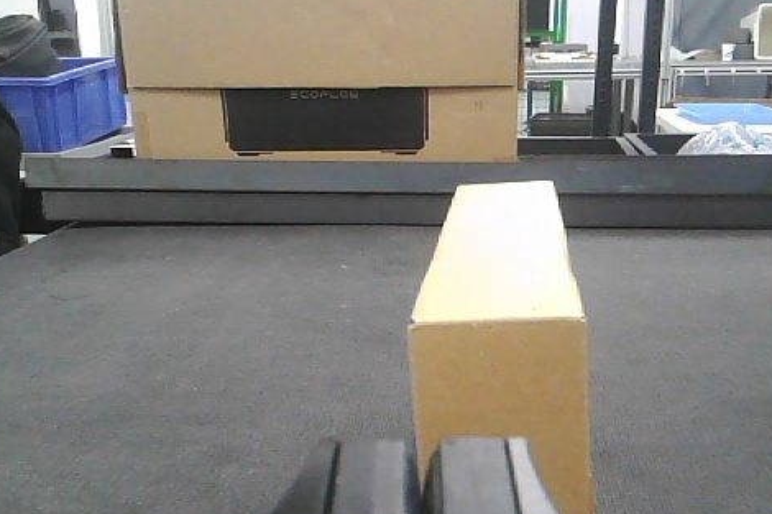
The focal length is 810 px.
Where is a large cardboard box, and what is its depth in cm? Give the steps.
Location: (357, 63)
Endpoints: (124, 64), (519, 64)
Apparent span = 519 − 124 = 395 px
Actual span ≈ 45.6 cm
Depth = focal length × actual span ÷ apparent span = 810 × 45.6 ÷ 395 = 93.5 cm
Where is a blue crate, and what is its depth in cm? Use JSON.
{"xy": [66, 109], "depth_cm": 163.6}
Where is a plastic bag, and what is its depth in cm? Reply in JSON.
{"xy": [730, 137], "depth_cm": 168.7}
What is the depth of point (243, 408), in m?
0.51
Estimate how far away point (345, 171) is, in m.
0.94
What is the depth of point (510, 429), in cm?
20.4
